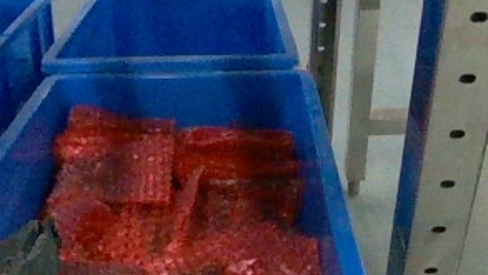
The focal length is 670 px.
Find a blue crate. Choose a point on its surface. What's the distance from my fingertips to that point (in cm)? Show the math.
Where the fingertips would meet: at (321, 237), depth ≈ 10.1 cm
Blue crate: at (247, 35), depth ≈ 136.3 cm
Forward = object depth - fingertip depth = 136.3 - 10.1 = 126.2 cm
Right of the fingertips ≈ -3.9 cm
Down from the fingertips ≈ -12.5 cm
Straight-line distance = sqrt(forward^2 + right^2 + down^2) = sqrt(126.2^2 + (-3.9)^2 + (-12.5)^2) = 126.9 cm
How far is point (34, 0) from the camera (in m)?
1.283
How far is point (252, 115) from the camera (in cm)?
91.3
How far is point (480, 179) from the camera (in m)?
0.562
